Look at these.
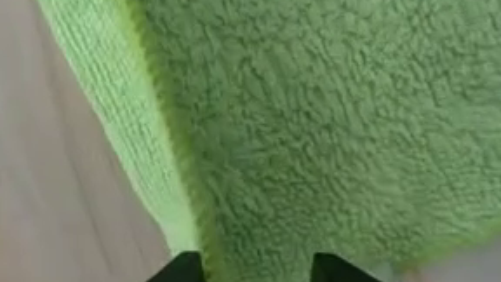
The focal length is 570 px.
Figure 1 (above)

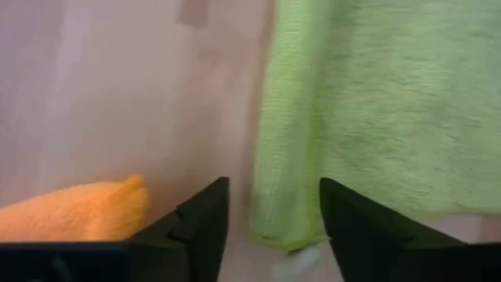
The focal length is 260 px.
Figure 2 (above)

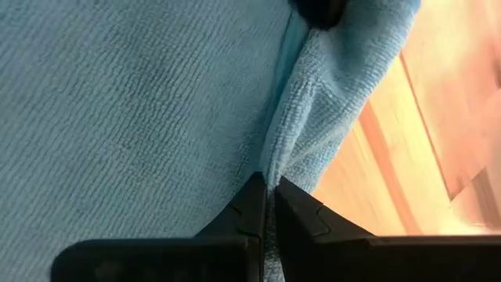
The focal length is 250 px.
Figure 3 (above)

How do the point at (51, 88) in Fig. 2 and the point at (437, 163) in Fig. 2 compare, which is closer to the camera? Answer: point at (51, 88) in Fig. 2
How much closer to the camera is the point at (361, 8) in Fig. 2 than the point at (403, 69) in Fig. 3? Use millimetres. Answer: 22
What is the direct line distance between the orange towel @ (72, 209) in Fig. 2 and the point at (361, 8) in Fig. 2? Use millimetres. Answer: 151
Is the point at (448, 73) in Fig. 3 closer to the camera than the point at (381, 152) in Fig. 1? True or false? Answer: false
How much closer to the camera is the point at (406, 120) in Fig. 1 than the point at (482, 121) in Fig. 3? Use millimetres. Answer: 57
